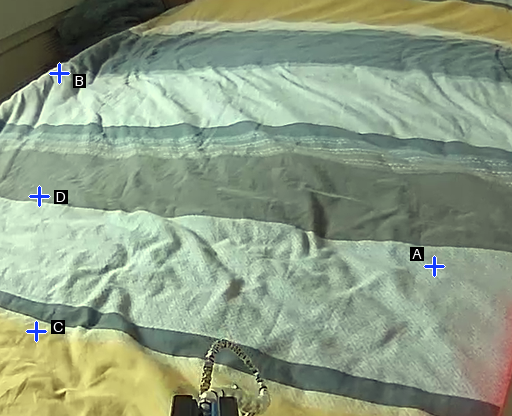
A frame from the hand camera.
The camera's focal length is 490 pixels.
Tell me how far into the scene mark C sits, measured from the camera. 0.444 meters
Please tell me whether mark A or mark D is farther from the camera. mark D
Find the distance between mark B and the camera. 1.195 meters
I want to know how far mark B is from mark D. 0.644 meters
